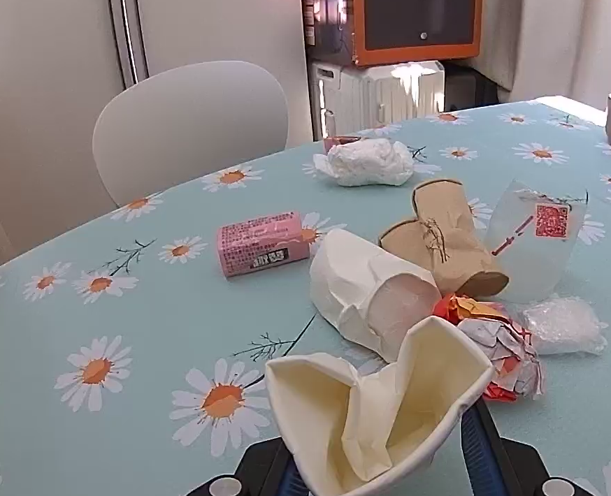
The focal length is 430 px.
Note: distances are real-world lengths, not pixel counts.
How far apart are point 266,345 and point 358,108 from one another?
3.166 feet

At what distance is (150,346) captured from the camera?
0.262m

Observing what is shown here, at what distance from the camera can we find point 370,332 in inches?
8.49

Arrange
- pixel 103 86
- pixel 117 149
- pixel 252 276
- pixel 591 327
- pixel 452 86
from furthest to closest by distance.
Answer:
pixel 452 86 → pixel 103 86 → pixel 117 149 → pixel 252 276 → pixel 591 327

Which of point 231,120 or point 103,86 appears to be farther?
point 103,86

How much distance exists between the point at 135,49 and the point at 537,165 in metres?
0.991

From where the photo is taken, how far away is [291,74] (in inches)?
48.12

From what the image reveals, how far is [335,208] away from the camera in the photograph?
1.224ft

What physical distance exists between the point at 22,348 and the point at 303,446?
0.968 ft

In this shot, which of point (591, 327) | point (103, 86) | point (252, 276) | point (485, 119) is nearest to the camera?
point (591, 327)

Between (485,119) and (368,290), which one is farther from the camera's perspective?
(485,119)

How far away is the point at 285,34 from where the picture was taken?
115.1cm

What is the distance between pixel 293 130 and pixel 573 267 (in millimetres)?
1141

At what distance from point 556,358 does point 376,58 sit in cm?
97.8

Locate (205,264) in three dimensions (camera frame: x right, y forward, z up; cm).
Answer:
(-7.8, 32.7, -1.1)

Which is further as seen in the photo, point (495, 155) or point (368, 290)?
point (495, 155)

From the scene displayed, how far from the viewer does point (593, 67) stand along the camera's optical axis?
82.4cm

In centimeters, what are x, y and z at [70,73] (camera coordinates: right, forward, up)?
(-62.3, 92.8, 45.9)

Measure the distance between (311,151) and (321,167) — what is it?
0.105m

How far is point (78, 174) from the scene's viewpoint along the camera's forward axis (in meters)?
1.066

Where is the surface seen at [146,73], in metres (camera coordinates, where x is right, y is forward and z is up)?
(-0.433, 1.019, 0.463)

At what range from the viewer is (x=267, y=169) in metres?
0.461

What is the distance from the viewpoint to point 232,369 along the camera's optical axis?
0.237 m
